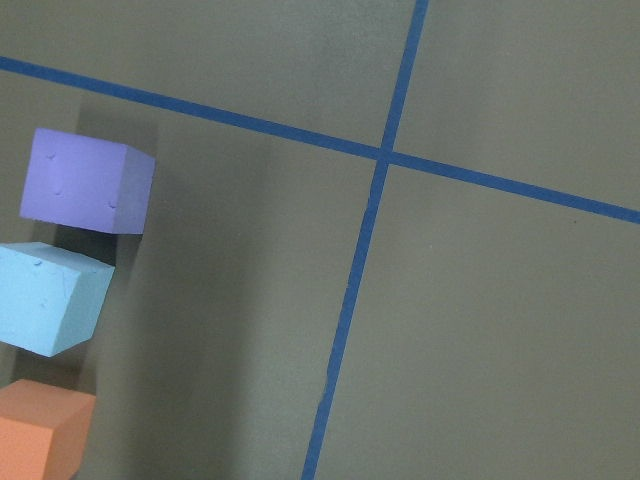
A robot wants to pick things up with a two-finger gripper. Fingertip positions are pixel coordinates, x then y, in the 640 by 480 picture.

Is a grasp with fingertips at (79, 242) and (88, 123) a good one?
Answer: Yes

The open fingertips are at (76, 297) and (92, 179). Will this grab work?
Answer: No

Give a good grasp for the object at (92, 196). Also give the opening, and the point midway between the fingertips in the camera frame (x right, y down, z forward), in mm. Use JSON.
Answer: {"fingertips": [[72, 232], [99, 134]], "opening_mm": 73, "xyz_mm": [-166, -40, 330]}

